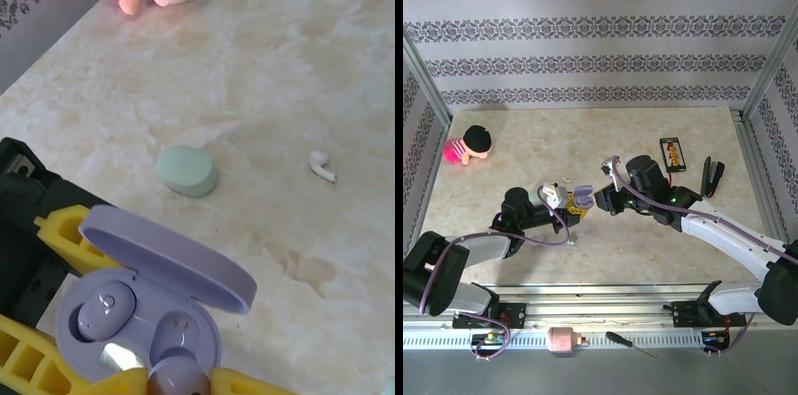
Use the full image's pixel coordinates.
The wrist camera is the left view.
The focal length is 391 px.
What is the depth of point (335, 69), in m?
0.379
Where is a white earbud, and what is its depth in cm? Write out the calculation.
Location: (319, 165)
Edge pixels: (314, 150), (327, 181)
Span in pixels = sqrt((327 - 314)^2 + (181 - 150)^2) = 34 px
True span ≈ 2.9 cm
Distance = focal length * true span / span in pixels = 391 * 2.9 / 34 = 33.3 cm
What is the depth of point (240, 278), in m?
0.109
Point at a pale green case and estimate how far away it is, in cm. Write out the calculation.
Location: (188, 171)
Edge pixels: (157, 160), (217, 180)
Span in pixels = sqrt((217 - 157)^2 + (180 - 160)^2) = 63 px
True span ≈ 6.1 cm
Distance = focal length * true span / span in pixels = 391 * 6.1 / 63 = 37.9 cm
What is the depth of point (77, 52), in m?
0.554
